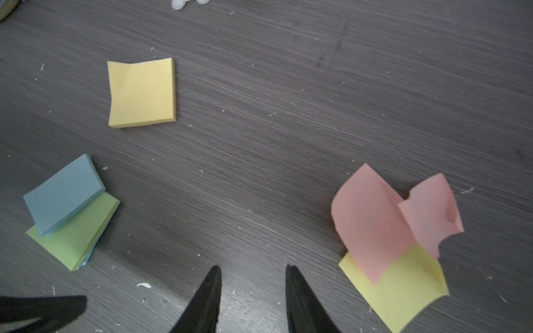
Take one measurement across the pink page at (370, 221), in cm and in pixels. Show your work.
True span: about 6.7 cm
Edge pixels: (346, 246), (398, 194)
Span in the image = sqrt((398 - 346)^2 + (246 - 194)^2) = 74 px
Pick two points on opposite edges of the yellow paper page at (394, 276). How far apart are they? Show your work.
True span: about 6.5 cm
Edge pixels: (365, 298), (426, 252)
Span in the image = sqrt((426 - 365)^2 + (298 - 252)^2) = 76 px
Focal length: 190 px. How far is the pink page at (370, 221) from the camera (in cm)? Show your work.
Distance from the camera = focal length * true span / span in the image = 190 * 6.7 / 74 = 17.2 cm
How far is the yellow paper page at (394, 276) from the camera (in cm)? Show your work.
Distance from the camera = focal length * true span / span in the image = 190 * 6.5 / 76 = 16.2 cm
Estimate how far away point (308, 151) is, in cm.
20.2
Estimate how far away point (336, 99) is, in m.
0.207
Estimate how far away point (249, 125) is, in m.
0.214
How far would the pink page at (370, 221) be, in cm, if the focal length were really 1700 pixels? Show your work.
Distance from the camera = focal length * true span / span in the image = 1700 * 6.7 / 74 = 153.9 cm
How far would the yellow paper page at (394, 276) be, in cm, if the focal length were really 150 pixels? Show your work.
Distance from the camera = focal length * true span / span in the image = 150 * 6.5 / 76 = 12.8 cm
